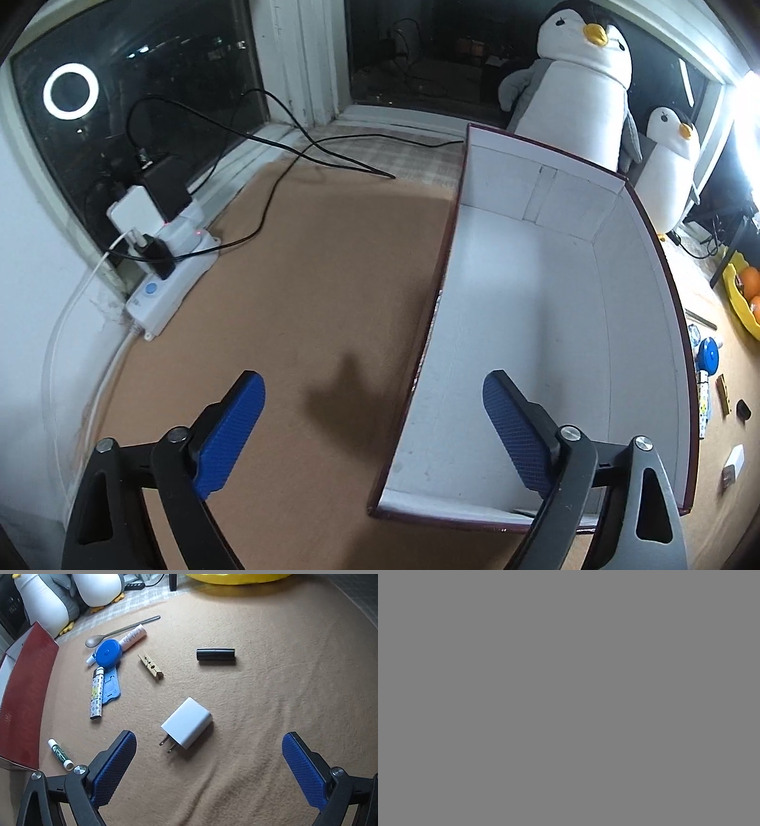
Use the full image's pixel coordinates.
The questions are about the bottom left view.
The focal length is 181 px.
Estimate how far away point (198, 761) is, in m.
0.185
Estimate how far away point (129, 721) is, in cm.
21.8
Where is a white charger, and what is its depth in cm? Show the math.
Position in the image: (186, 722)
Edges: (171, 715), (196, 739)
Apparent size = sqrt((196 - 171)^2 + (739 - 715)^2) = 35 px
True size: about 3.8 cm
Depth = focal length * true size / apparent size = 181 * 3.8 / 35 = 19.7 cm
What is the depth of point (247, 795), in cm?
15.9
